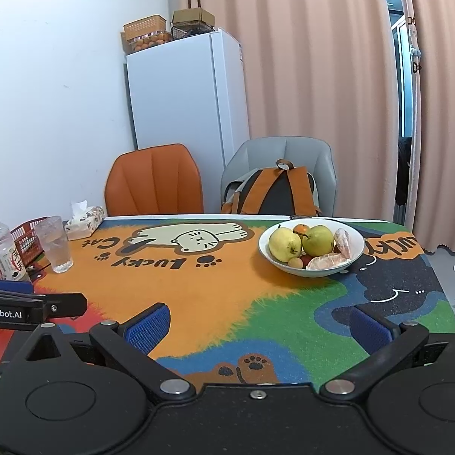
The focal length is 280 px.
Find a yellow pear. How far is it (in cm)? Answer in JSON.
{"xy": [285, 244], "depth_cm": 50.1}
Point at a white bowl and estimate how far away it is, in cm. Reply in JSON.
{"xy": [269, 253], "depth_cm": 52.9}
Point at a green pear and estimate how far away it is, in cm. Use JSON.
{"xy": [318, 239], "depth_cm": 48.7}
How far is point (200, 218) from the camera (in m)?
0.785
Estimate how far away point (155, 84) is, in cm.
119.4
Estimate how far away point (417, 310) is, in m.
0.383
